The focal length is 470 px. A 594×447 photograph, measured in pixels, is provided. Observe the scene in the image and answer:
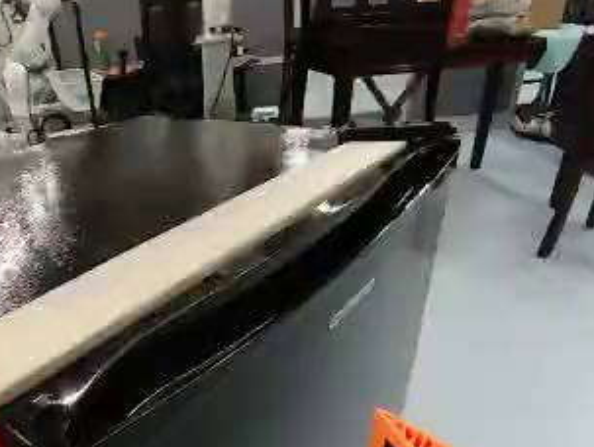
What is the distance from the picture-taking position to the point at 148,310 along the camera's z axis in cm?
20.8

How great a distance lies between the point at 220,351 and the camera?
0.720 feet

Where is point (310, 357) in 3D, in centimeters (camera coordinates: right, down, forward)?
(1.0, 8.7, 30.3)

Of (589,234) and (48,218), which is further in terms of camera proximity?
(589,234)

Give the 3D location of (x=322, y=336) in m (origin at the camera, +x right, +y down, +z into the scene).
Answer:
(0.017, 0.074, 0.311)

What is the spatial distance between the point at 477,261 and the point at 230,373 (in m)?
2.017

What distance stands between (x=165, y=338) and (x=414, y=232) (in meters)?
0.283

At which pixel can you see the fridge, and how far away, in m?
(34, 226), 0.299 m

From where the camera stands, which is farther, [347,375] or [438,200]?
[438,200]

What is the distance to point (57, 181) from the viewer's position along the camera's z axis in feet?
1.308

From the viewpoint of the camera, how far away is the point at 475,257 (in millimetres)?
2132

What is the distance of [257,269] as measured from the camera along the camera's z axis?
0.262m

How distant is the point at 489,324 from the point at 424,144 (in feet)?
4.407

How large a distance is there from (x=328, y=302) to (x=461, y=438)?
3.429 ft

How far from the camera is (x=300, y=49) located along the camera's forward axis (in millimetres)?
2513

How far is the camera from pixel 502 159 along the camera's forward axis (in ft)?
11.567

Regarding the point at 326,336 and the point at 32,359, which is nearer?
the point at 32,359

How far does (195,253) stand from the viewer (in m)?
0.256
